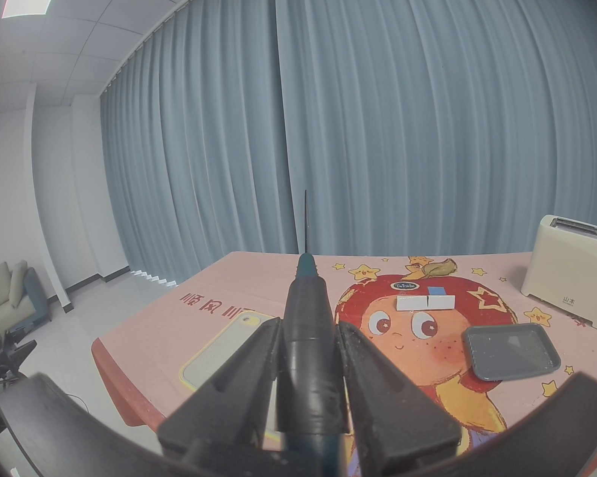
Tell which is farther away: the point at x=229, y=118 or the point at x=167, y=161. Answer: the point at x=167, y=161
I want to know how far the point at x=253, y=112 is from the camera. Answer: about 1.044 m
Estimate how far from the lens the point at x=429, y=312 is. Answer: about 0.320 m
